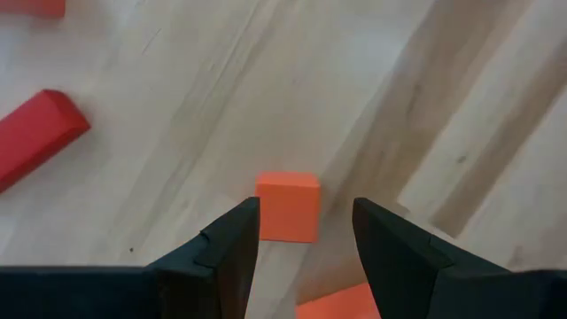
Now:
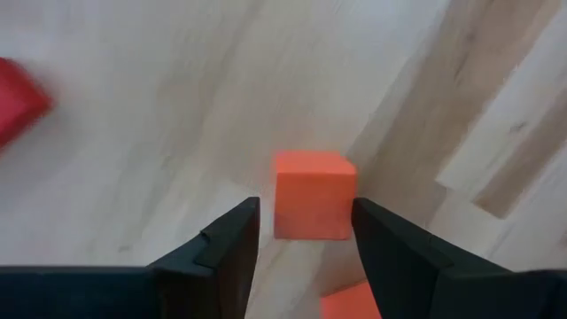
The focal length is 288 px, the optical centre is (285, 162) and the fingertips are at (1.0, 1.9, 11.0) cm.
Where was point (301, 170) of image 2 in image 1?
[278, 182]
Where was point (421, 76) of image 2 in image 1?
[380, 115]
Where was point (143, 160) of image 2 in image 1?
[153, 175]
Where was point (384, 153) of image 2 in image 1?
[352, 178]
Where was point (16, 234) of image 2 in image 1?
[40, 234]
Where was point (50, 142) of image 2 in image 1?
[82, 157]
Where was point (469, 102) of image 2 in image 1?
[420, 137]
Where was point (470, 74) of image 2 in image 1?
[420, 115]
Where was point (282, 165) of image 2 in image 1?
[264, 178]
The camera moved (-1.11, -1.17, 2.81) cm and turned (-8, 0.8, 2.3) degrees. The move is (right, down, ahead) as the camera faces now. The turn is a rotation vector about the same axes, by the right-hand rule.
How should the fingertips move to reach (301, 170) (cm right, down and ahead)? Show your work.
Same point in image 1: (278, 182)
Lens distortion: small
With the camera's turn undone = (278, 182) rotated by (8, -0.8, -2.3) degrees = (274, 142)
Disparity in y = 142 - 170 = -28 px
Pixels from centre = 142 - 162 = -20 px
Depth = (focal length × move down - pixels from centre × move ahead) / disparity = (288 × (-1.17) - (-20) × 2.81) / (-28) = (-336.96 - (-56.2)) / (-28) = -280.76 / (-28) = 10.0 cm
Right of the camera = (x - centre x) × depth / focal length = (301 - 285) × 10.0 / 288 = 0.6 cm
Down from the camera = (y - centre y) × depth / focal length = (170 - 162) × 10.0 / 288 = 0.3 cm
From the fingertips = (right, down, depth) - fingertips = (0.6, 0.3, 10.0) - (1.0, 1.9, 11.0) = (-0.4, -1.6, -1.0) cm
Between the fingers? no
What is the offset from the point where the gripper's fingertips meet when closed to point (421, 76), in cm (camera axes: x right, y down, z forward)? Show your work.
Same point in image 1: (380, 115)
Lens distortion: small
With the camera's turn undone = (380, 115) rotated by (8, -0.8, -2.3) degrees = (376, 69)
Disparity in x = 376 - 421 = -45 px
Pixels from centre = 376 - 285 = 91 px
Depth = (focal length × move right - pixels from centre × move ahead) / disparity = (288 × (-1.11) - 91 × 2.81) / (-45) = (-319.68 - 255.71) / (-45) = -575.39 / (-45) = 12.8 cm
Right of the camera = (x - centre x) × depth / focal length = (421 - 285) × 12.8 / 288 = 6.0 cm
Down from the camera = (y - centre y) × depth / focal length = (76 - 162) × 12.8 / 288 = -3.8 cm
From the fingertips = (right, down, depth) - fingertips = (6.0, -3.8, 12.8) - (1.0, 1.9, 11.0) = (5.0, -5.7, 1.8) cm
Between the fingers? no
